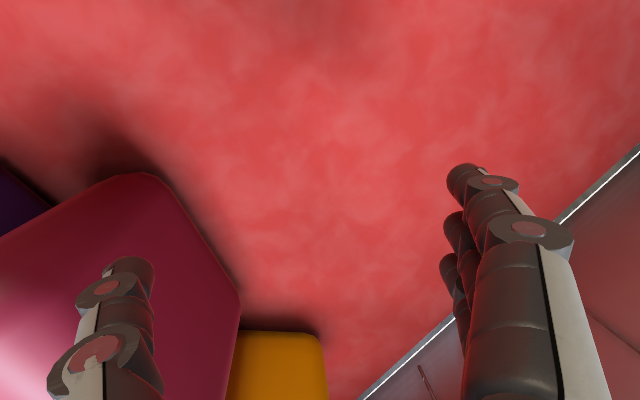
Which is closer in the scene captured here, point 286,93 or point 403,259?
point 286,93

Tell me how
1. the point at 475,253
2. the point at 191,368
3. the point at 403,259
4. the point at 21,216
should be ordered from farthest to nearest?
the point at 403,259, the point at 21,216, the point at 191,368, the point at 475,253

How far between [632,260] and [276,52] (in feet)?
1.467

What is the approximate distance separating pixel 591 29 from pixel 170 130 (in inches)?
17.81

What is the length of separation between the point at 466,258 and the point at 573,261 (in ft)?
1.256

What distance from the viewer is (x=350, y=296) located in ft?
1.337

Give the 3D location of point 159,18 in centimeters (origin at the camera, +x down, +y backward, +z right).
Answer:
(-16.3, -26.1, -14.4)

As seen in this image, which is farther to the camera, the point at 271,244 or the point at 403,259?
the point at 403,259

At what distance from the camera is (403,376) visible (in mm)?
474

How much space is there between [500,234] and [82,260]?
0.216 m

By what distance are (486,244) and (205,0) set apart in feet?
0.989

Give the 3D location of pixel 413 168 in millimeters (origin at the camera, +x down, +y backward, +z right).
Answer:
(-37, -344, 111)

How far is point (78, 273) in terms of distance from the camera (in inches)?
6.63

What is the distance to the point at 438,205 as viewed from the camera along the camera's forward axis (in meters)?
0.367

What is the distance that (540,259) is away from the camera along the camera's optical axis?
61mm

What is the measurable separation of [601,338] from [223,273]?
1.380ft

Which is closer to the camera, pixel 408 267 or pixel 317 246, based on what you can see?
pixel 317 246

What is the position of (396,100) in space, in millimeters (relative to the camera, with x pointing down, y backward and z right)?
(-107, -312, 82)

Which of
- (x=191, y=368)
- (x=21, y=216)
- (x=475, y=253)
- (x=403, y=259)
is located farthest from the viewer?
(x=403, y=259)

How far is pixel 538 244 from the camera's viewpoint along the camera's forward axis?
66 millimetres

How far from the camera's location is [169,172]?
1.029 ft

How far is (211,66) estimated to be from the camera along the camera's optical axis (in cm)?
28.0

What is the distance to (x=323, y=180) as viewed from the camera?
33.7 centimetres
